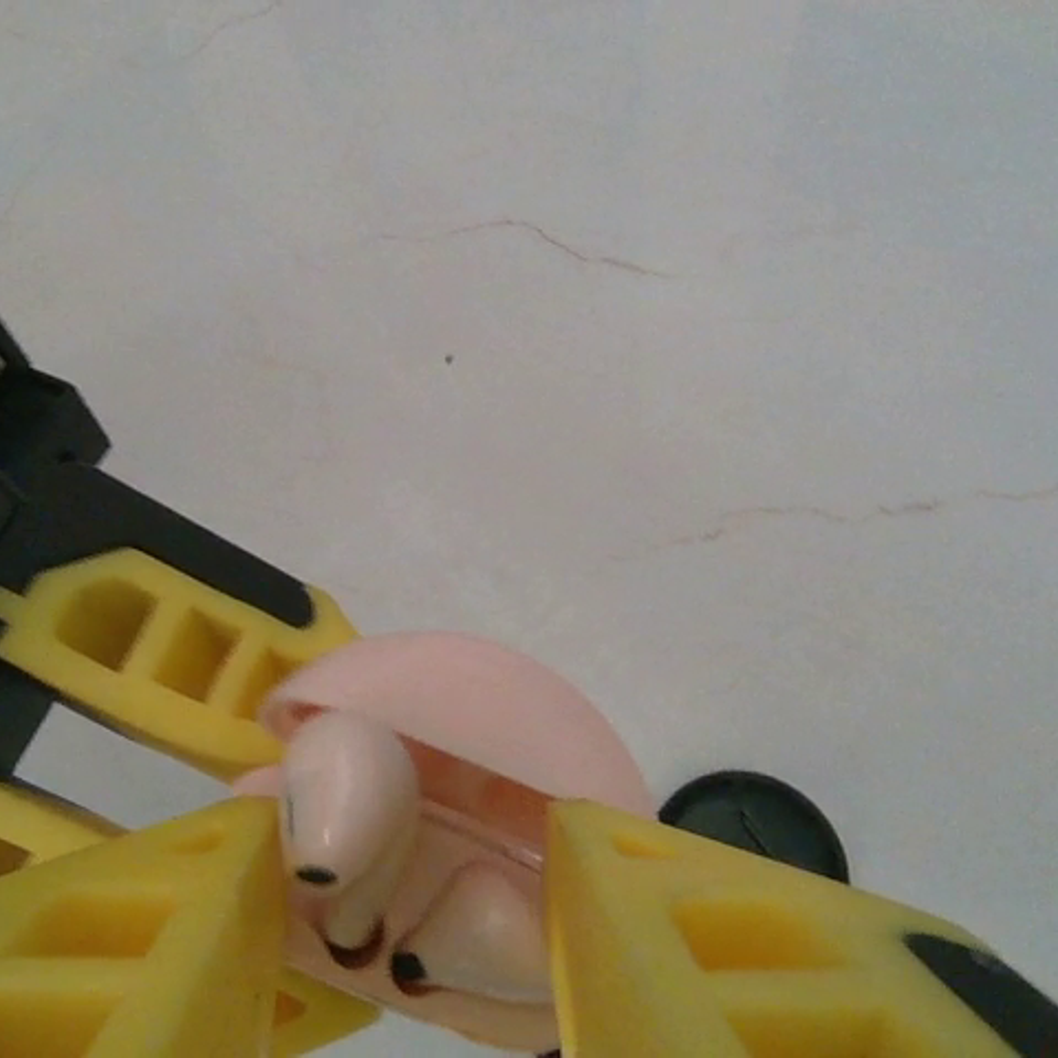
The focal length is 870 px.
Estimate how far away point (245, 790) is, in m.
0.098
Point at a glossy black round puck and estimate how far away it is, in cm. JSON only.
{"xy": [746, 810], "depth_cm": 22.2}
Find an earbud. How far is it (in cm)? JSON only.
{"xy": [481, 942], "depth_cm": 8.8}
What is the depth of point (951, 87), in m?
0.333
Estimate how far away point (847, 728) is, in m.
0.243
